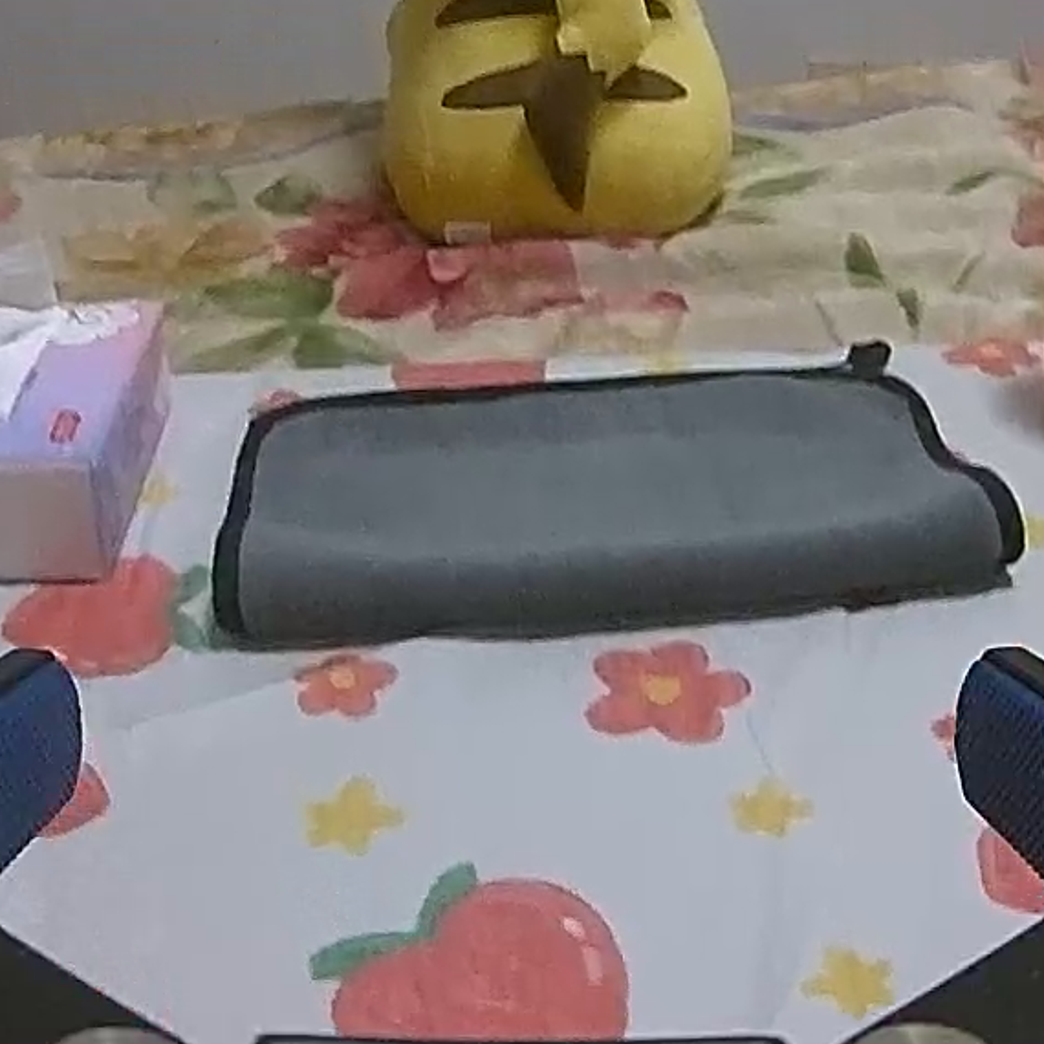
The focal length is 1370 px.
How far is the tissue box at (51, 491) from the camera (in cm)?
53.6
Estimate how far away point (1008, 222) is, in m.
0.922
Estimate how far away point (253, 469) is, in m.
0.577
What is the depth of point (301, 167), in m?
1.056
